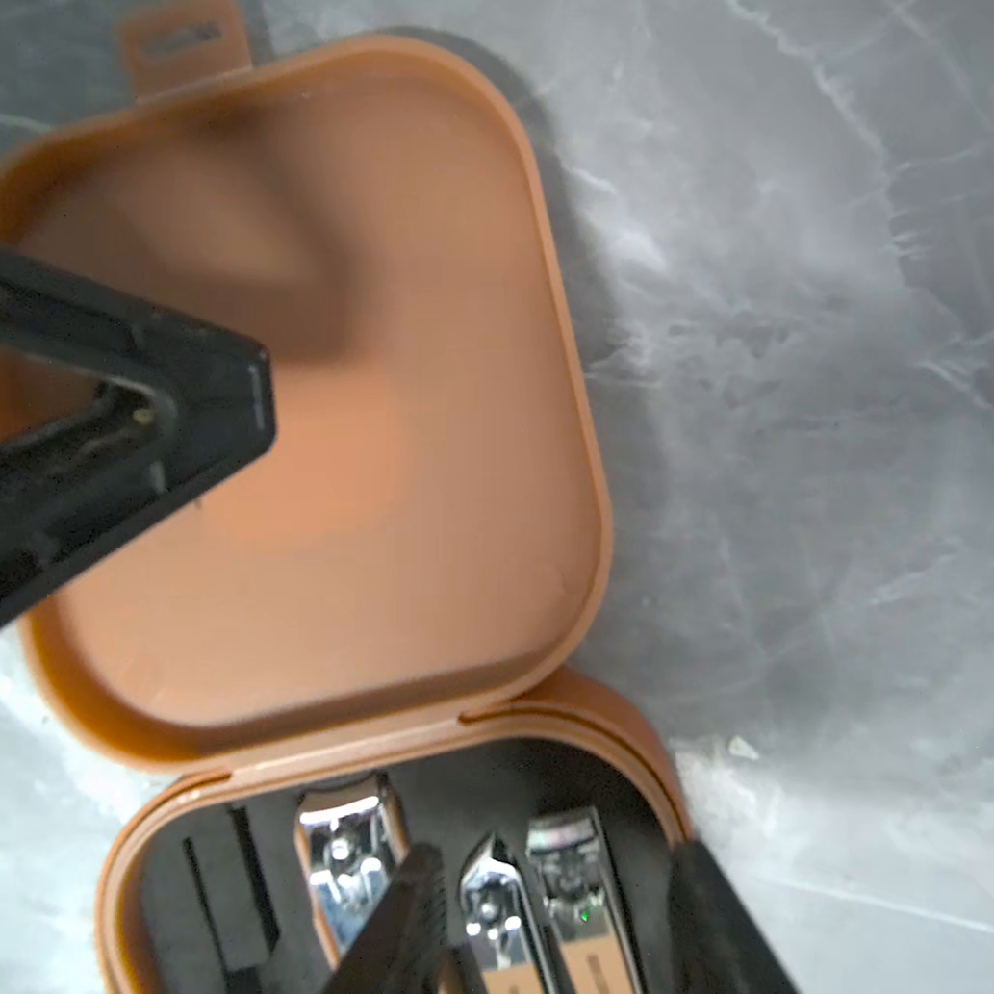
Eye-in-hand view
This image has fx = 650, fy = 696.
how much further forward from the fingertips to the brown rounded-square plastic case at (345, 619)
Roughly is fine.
Counting only the direction the gripper points, the brown rounded-square plastic case at (345, 619) is ahead of the jaw tips by 4 cm.
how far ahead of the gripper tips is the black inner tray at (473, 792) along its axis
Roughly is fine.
In the pointing direction, the distance still to close between the jaws and the black inner tray at (473, 792) is 2 cm.
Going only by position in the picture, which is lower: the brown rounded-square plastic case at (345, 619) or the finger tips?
In the picture, the finger tips appear lower than the brown rounded-square plastic case at (345, 619).
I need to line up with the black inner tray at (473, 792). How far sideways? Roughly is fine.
The lateral move that lines the hand up with the black inner tray at (473, 792) is 1 cm to the left.
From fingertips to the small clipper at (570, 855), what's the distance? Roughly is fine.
Measured at the fingertips, my distance to the small clipper at (570, 855) is 2 cm.
